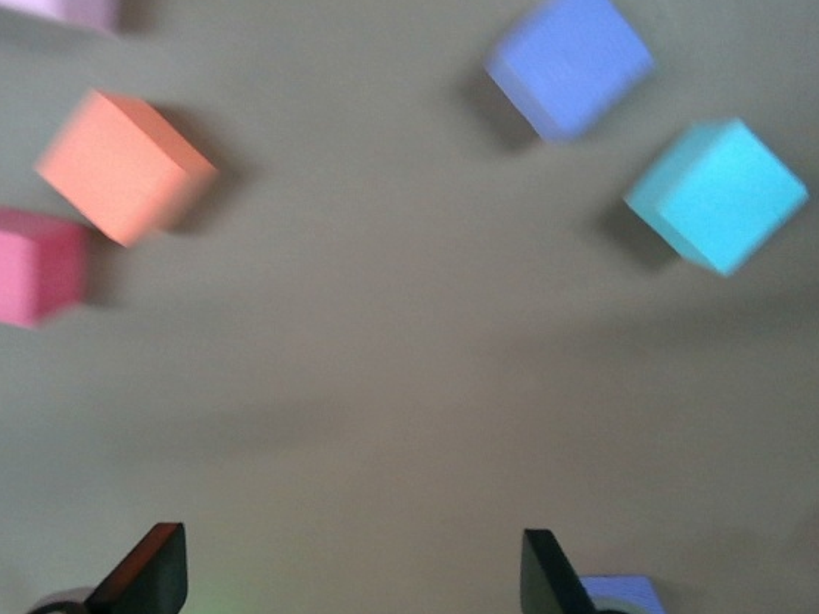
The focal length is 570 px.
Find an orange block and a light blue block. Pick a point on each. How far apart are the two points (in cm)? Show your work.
Orange block: pixel (118, 161), depth ≈ 32.8 cm
Light blue block: pixel (718, 193), depth ≈ 32.0 cm
Difference across the image ≈ 34.3 cm
Depth difference = 32.8 − 32.0 = 0.8 cm
Straight-line distance = √(difference across the image² + depth difference²) = √(34.3² + 0.8²) = 34.3 cm
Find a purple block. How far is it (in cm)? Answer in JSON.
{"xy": [570, 58], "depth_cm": 30.0}
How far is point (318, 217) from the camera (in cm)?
39.2
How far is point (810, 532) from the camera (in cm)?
45.4
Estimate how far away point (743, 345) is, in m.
0.407
